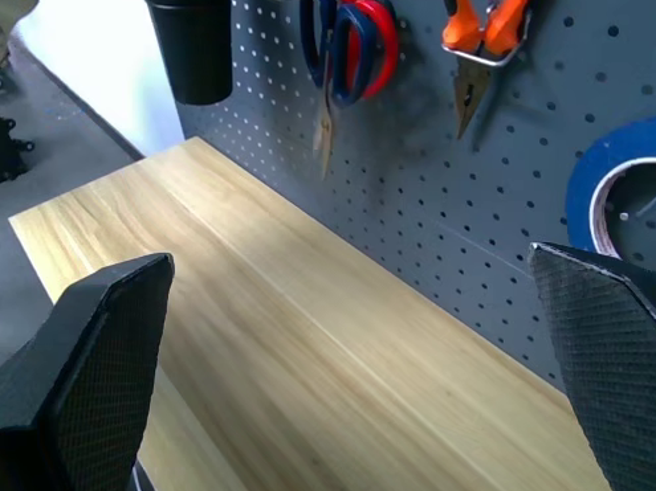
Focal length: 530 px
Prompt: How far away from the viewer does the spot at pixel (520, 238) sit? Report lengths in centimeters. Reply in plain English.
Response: From the lens, the spot at pixel (520, 238) is about 38.4 cm away.

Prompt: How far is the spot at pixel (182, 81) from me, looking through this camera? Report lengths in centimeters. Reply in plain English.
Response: The range from the camera to the spot at pixel (182, 81) is 49.2 cm.

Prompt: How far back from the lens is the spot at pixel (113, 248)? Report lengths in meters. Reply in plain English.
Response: The distance from the camera to the spot at pixel (113, 248) is 0.624 m.

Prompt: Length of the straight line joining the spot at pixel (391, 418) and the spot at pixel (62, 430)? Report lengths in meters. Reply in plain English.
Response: A string stretched from the spot at pixel (391, 418) to the spot at pixel (62, 430) would measure 0.396 m.

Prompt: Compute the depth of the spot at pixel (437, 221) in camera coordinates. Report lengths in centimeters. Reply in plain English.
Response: From where the picture was taken, the spot at pixel (437, 221) is about 45.1 cm away.

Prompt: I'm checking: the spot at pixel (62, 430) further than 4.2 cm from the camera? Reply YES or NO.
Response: YES

